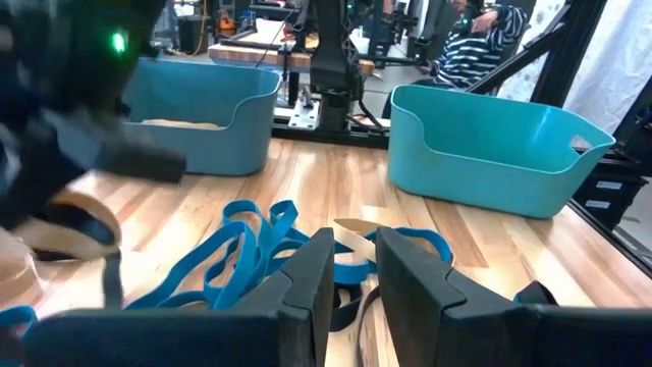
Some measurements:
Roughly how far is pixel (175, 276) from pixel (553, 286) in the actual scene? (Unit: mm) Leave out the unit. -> 369
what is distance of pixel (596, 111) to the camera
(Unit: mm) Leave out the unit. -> 2395
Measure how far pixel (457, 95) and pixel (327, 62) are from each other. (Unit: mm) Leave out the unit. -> 229
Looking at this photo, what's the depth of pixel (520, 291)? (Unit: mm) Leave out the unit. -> 326
